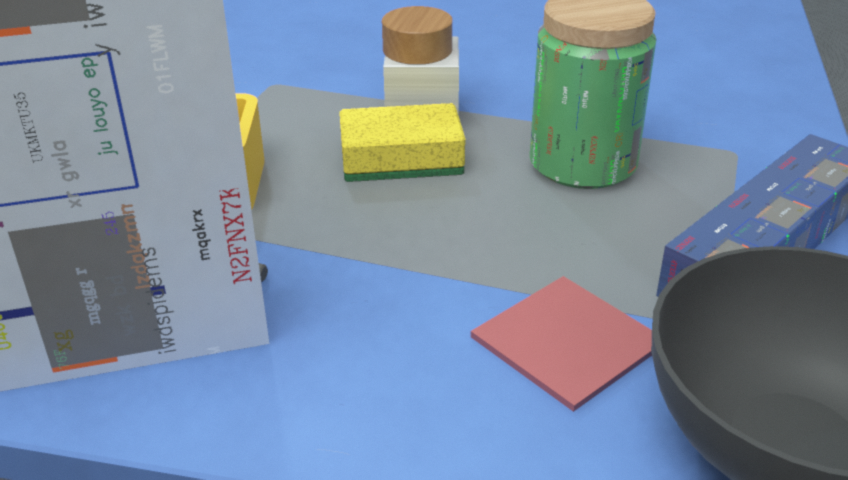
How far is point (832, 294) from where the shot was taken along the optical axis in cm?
47.9

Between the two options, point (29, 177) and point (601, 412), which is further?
point (601, 412)

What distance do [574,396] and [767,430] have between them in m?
0.095

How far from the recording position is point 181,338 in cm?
49.5

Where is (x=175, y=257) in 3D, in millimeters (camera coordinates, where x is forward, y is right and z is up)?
(466, -125, -9)

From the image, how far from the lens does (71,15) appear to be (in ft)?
1.268

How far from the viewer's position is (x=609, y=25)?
0.576m

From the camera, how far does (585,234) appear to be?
1.965 ft

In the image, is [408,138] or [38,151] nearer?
[38,151]

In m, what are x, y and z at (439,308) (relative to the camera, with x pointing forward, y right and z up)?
(0.539, 0.009, -0.040)

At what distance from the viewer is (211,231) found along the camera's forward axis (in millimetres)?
463

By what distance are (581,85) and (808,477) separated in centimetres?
30.6

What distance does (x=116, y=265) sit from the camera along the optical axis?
1.507 ft

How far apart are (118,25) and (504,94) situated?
42.2 centimetres

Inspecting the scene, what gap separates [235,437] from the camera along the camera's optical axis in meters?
0.457

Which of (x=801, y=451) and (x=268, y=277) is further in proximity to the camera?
(x=268, y=277)

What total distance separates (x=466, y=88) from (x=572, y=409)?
37.5 centimetres
